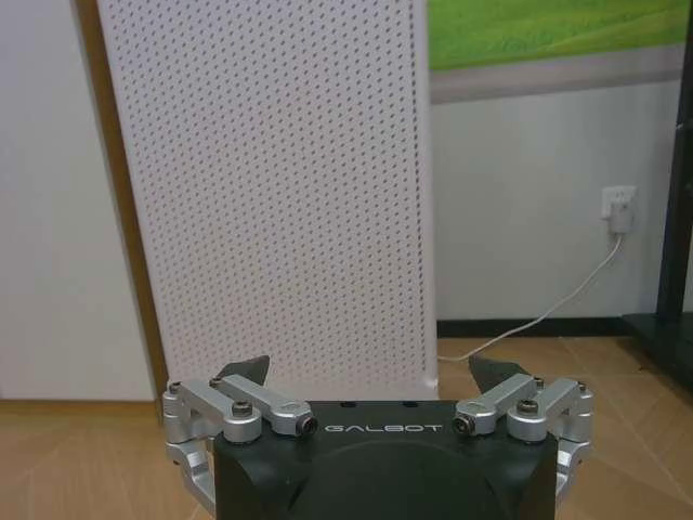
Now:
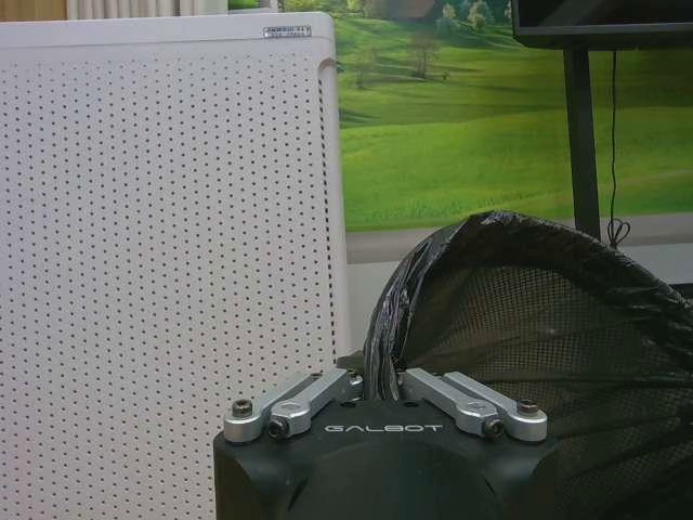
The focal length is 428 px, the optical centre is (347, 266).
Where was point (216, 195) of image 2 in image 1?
[308, 18]
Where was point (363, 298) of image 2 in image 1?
[442, 139]
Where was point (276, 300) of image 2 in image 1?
[366, 117]
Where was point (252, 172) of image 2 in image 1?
out of view
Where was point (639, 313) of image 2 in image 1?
out of view
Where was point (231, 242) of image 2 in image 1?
[324, 63]
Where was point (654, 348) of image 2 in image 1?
out of view
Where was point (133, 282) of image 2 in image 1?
[244, 105]
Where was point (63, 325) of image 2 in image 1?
[192, 145]
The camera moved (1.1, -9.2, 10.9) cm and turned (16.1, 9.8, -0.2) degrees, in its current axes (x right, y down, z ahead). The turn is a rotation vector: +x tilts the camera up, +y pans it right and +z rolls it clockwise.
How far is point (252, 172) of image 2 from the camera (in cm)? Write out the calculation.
Same point in image 1: out of view, so can't triangulate
Depth by eye ≈ 62.6 cm
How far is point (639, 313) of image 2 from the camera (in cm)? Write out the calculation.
Same point in image 1: out of view, so can't triangulate
Depth by eye ≈ 27.0 cm
